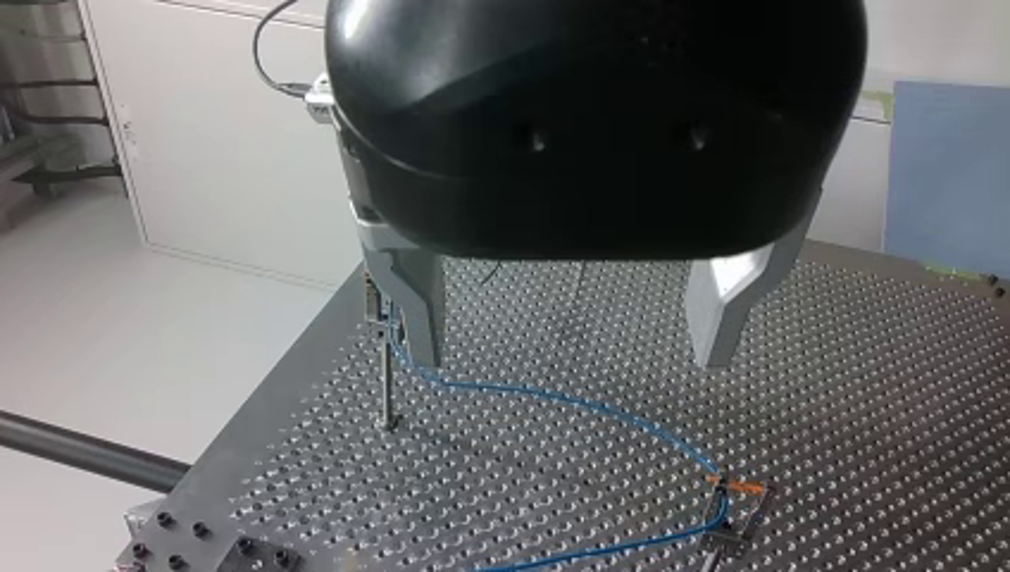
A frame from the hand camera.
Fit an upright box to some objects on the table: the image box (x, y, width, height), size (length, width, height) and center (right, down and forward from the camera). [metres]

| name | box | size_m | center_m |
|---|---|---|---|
| metal post | [381, 336, 17, 95] | [0.016, 0.010, 0.081] | [-0.105, 0.094, 0.642] |

